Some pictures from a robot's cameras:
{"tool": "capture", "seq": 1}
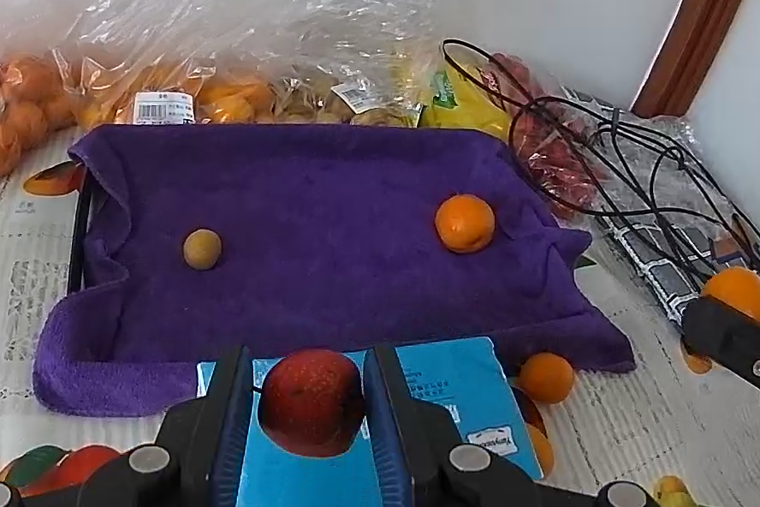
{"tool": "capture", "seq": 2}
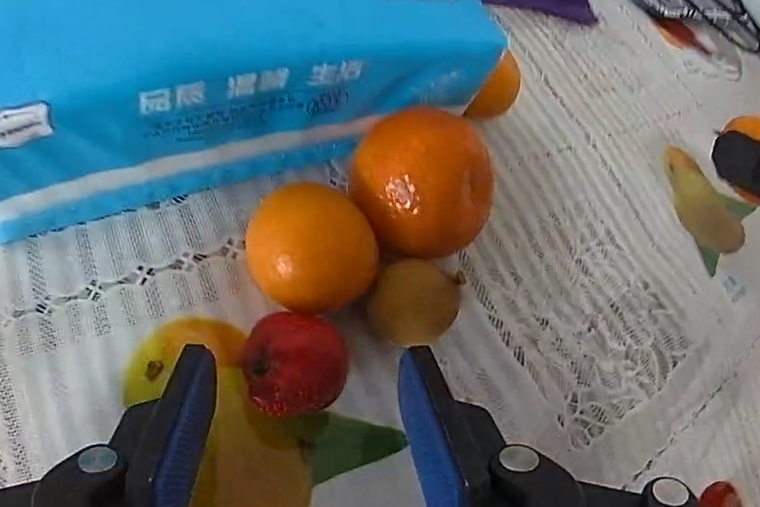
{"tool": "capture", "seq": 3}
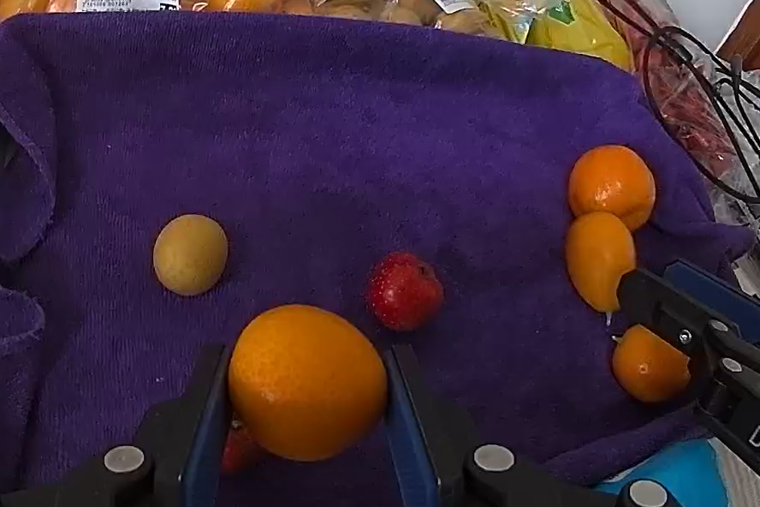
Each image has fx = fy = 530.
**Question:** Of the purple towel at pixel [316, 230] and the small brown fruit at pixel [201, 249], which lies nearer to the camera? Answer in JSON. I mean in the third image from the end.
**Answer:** {"value": "small brown fruit"}

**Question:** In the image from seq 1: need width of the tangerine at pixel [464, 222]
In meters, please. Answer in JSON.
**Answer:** {"value_m": 0.044}

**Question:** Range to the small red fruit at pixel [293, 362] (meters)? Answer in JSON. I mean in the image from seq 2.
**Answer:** {"value_m": 0.116}

